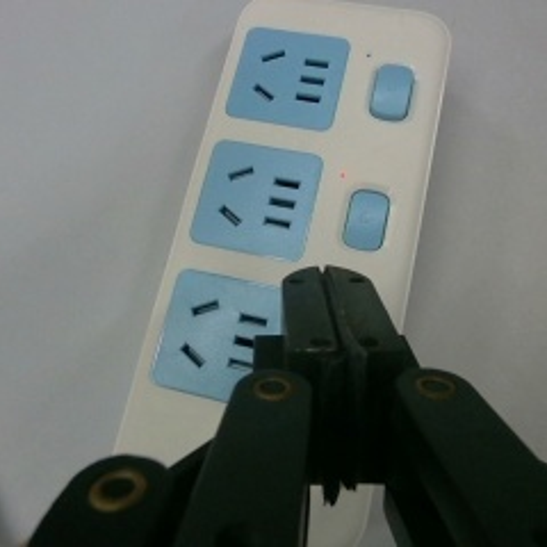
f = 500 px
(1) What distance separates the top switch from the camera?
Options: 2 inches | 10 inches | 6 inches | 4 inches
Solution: 6 inches
